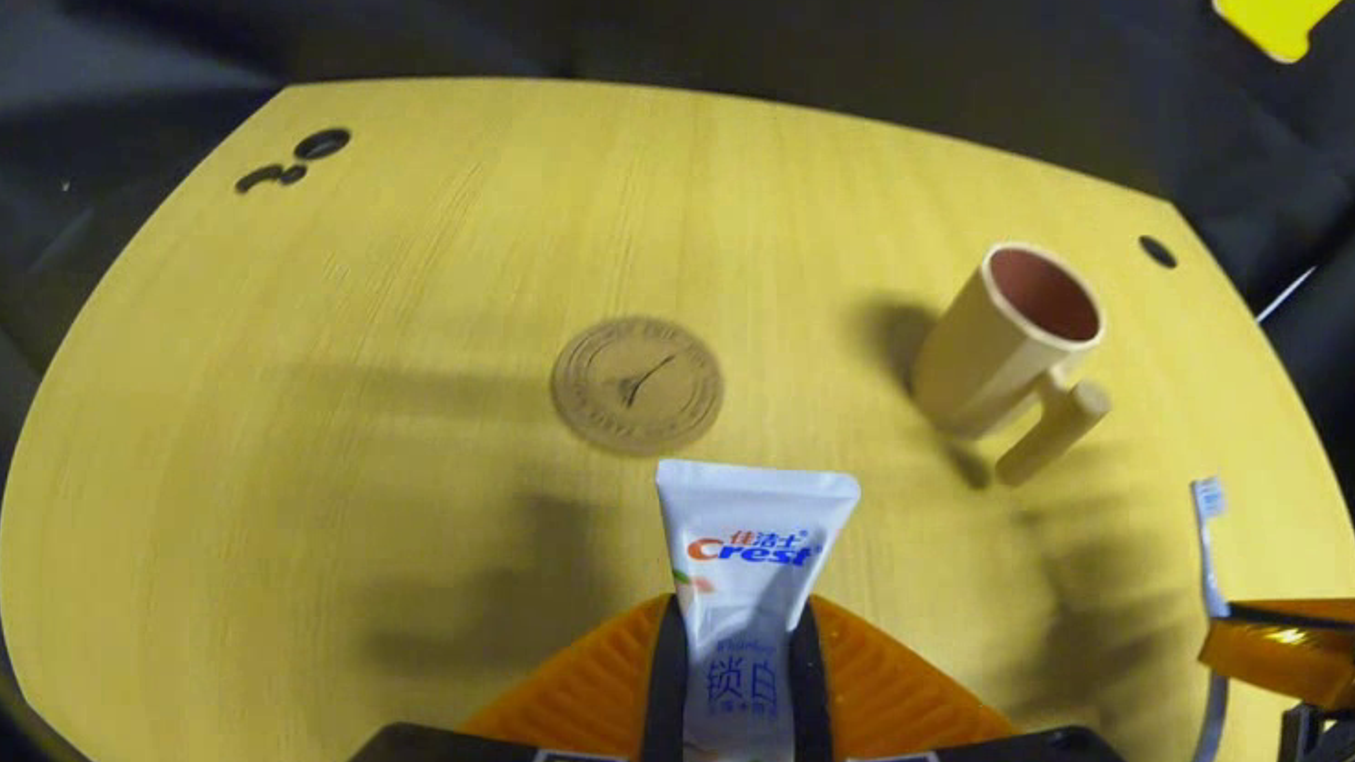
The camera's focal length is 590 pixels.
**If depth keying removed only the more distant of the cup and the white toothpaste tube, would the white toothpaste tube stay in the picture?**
yes

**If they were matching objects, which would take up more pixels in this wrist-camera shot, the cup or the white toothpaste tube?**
the white toothpaste tube

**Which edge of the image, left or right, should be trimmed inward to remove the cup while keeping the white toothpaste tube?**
right

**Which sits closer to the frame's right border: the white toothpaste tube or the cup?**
the cup

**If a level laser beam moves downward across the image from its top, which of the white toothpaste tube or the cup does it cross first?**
the cup

